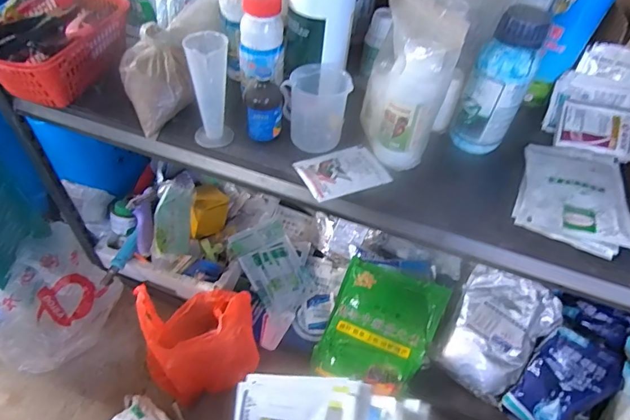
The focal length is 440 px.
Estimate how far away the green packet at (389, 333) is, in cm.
93.9
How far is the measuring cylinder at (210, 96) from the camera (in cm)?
57.5
